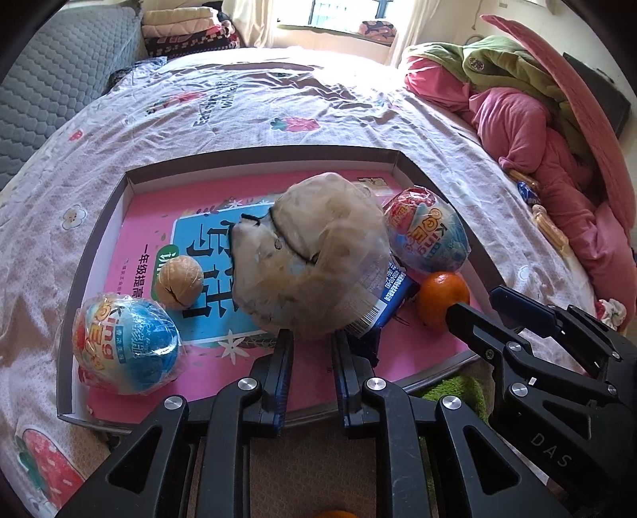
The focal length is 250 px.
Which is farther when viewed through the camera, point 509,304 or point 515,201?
point 515,201

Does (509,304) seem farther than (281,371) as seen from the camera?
Yes

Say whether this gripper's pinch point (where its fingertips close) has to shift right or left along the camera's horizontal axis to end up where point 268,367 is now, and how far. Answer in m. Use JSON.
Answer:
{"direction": "left", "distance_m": 0.018}

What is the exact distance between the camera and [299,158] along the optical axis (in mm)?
230

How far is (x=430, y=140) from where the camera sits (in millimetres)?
365

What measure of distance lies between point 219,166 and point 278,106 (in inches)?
8.72

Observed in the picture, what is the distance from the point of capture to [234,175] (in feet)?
0.725

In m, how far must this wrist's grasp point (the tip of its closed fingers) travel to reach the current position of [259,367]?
0.046

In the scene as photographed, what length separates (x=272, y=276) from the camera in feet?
0.327

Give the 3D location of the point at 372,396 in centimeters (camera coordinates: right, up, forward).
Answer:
(1.9, -4.0, 7.2)

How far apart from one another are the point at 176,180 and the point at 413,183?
0.803 ft

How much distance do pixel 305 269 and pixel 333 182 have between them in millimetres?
45

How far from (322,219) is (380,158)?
0.196 metres

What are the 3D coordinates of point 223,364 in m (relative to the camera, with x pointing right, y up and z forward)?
(-0.051, -0.051, 0.125)

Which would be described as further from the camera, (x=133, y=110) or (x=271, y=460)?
(x=133, y=110)

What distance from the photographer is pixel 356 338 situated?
0.127 m

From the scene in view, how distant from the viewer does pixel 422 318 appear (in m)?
0.142

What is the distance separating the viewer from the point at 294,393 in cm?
12.2

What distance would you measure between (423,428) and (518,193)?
1.753ft

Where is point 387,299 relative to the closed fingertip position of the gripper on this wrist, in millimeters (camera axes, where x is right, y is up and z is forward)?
(41, 20, 3)

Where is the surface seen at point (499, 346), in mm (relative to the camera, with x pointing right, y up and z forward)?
(86, -34, 87)

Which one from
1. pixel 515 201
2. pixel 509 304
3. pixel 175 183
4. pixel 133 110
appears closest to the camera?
pixel 509 304

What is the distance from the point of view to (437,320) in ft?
0.439

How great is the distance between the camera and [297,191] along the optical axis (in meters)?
0.111

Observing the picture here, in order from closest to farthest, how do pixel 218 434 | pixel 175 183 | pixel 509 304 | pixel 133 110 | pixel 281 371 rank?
pixel 218 434
pixel 281 371
pixel 509 304
pixel 175 183
pixel 133 110

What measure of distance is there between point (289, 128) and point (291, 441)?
1.149 ft

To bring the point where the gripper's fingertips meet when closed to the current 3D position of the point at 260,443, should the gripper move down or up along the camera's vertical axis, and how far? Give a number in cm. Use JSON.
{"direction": "down", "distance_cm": 5.4}
